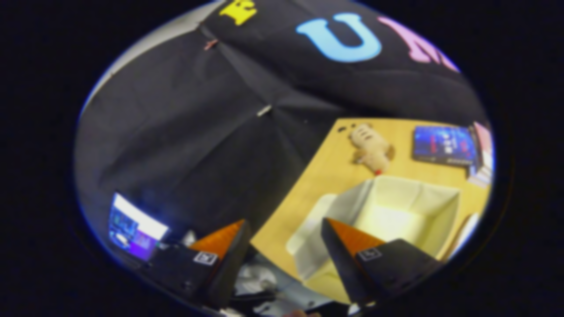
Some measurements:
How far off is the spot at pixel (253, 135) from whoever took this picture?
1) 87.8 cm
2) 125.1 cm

1)

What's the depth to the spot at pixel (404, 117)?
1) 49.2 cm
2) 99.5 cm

1)

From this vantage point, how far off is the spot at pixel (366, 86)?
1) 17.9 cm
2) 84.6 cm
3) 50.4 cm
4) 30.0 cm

3)

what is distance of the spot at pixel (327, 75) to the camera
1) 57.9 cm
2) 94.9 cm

1)

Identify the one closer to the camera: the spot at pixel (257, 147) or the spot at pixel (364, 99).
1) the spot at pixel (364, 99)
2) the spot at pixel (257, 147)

1)

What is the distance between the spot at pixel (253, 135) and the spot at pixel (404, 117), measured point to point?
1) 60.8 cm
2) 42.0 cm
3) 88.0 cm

3)

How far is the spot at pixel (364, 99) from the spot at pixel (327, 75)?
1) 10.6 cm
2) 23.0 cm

2)

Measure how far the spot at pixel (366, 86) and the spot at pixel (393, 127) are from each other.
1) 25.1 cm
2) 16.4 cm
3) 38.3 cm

1)

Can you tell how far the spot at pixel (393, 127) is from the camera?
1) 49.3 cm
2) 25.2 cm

1)

